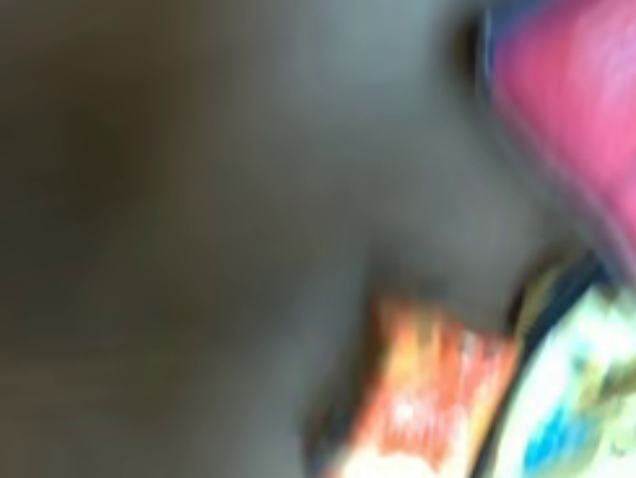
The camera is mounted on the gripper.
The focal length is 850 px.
The camera's distance to point x=510, y=110 comes out to 9.5 in.
The range from the camera to point x=167, y=261 is 11.6 in.
Looking through the camera, point x=390, y=55 is about 11.1 in away.
The photo places point x=115, y=235 at a depth of 11.5 in.
Point x=71, y=354 sits 11.9 in from the camera.
